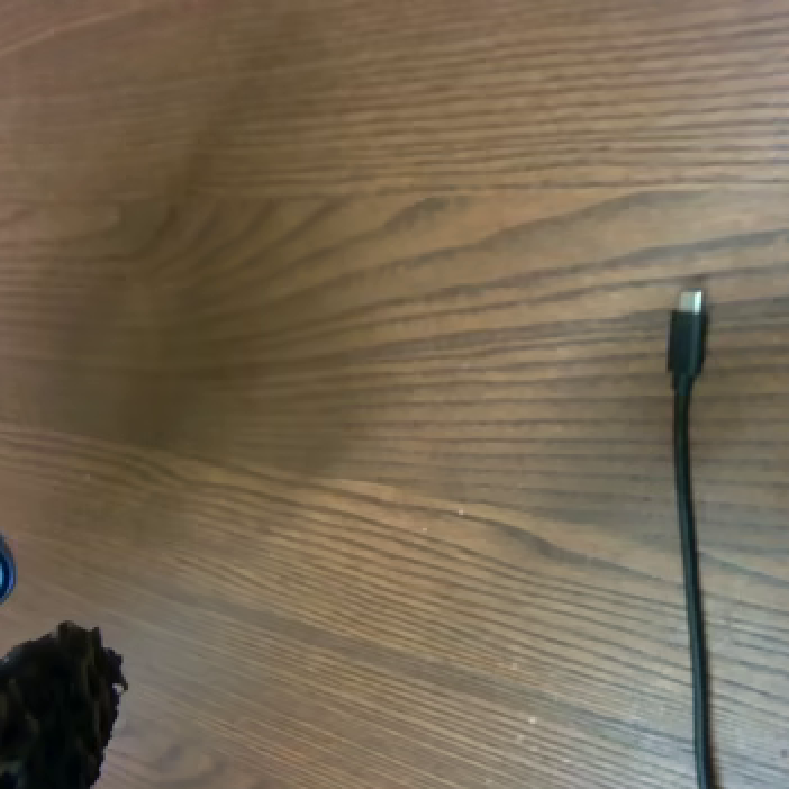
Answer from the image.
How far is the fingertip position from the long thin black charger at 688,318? About 6.7 inches
